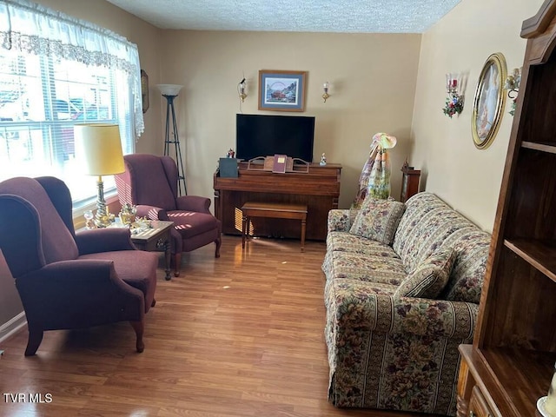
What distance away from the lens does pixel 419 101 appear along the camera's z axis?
4379 millimetres

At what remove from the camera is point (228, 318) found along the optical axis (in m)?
2.81

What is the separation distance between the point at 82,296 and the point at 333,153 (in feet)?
11.0

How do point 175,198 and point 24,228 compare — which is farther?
point 175,198

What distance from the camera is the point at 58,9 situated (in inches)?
115

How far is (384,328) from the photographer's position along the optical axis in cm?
183

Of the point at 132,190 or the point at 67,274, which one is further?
the point at 132,190

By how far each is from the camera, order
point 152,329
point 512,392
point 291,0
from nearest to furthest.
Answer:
point 512,392 → point 152,329 → point 291,0

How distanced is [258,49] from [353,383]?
3890 millimetres

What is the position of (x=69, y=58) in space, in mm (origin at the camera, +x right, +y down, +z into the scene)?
(-1583, -1140, 2971)

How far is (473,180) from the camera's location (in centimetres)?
266

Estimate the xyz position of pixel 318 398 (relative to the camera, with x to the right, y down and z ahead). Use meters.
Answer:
(0.21, 1.00, 2.05)

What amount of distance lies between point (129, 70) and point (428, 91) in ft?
9.94

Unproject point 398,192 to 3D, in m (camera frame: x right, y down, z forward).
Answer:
(1.50, -0.20, 4.87)

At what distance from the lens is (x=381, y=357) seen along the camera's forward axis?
191cm

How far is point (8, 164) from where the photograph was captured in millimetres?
2590

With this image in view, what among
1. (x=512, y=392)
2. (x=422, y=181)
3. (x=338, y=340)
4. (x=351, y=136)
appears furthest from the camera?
(x=351, y=136)

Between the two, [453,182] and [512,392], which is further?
[453,182]

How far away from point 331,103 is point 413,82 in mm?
977

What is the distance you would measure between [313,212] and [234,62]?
2029mm

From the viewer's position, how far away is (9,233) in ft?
6.82

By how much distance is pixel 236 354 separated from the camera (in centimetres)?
240

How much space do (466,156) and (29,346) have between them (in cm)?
311
